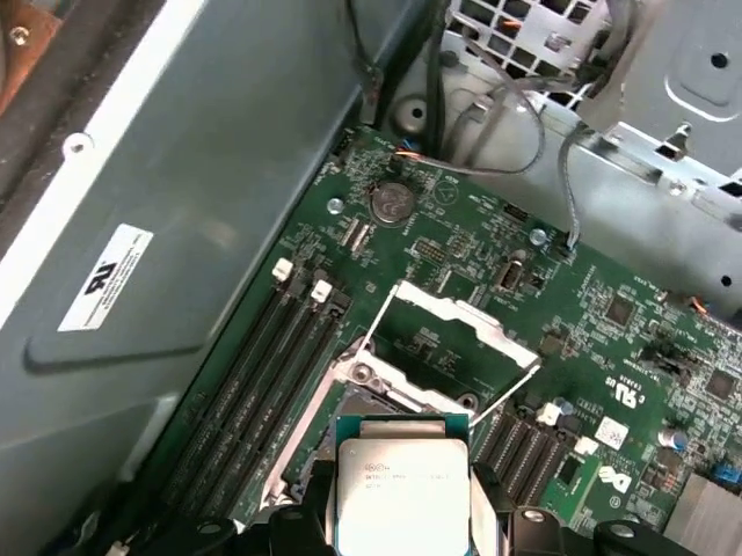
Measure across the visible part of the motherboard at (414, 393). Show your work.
Real size ≈ 22.7 cm
Opposite edges: (239, 302), (665, 524)
Size in the image = √((665 - 239)² + (524 - 302)²) = 480 px
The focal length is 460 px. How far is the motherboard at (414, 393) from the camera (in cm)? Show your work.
Distance from the camera = focal length × real size / size in the image = 460 × 22.7 / 480 = 21.8 cm
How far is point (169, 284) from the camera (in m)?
0.150
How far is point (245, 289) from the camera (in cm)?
22.2
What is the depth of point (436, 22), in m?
0.244
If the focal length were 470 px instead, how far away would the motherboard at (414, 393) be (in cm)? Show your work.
Distance from the camera = focal length × real size / size in the image = 470 × 22.7 / 480 = 22.2 cm
